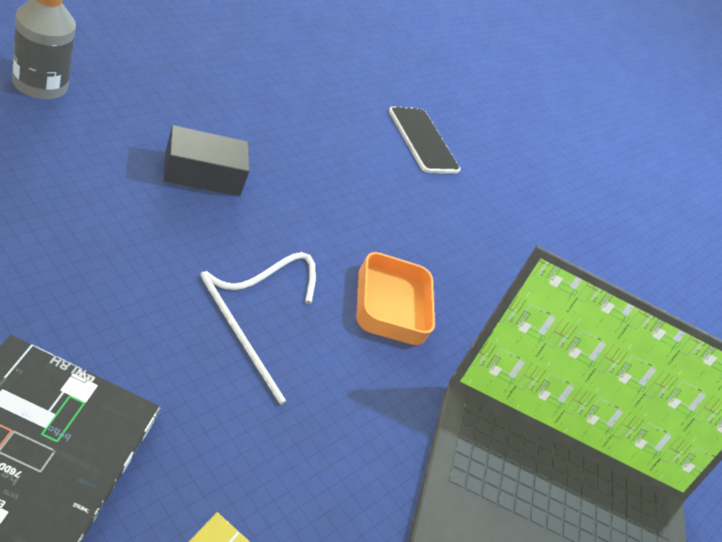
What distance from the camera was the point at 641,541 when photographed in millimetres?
801

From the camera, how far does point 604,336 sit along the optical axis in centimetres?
79.7

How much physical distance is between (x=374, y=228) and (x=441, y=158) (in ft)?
0.725

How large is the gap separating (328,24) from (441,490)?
86.9 centimetres

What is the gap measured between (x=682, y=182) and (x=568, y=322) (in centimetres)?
77.4

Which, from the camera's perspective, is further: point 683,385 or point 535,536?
point 683,385

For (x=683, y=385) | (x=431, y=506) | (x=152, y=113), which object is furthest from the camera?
(x=152, y=113)

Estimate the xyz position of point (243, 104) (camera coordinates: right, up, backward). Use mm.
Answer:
(-168, 238, -1061)

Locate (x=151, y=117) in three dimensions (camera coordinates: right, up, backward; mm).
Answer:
(-273, 199, -967)

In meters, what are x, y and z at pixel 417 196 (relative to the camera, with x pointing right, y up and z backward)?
(0.082, 0.108, -1.074)

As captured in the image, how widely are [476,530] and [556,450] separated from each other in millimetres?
161

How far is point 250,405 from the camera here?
74.2 cm

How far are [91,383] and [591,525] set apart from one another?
1.740 ft

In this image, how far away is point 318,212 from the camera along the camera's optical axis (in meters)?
0.970

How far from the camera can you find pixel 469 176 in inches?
45.65

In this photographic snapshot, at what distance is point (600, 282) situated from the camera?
2.540 ft

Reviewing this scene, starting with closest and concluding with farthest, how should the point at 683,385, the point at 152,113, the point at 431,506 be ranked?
the point at 431,506 < the point at 683,385 < the point at 152,113

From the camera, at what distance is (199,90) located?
1042mm

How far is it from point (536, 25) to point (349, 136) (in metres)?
0.766

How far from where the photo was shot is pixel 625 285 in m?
1.126

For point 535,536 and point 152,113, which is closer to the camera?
point 535,536

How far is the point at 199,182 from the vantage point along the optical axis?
90.7 cm
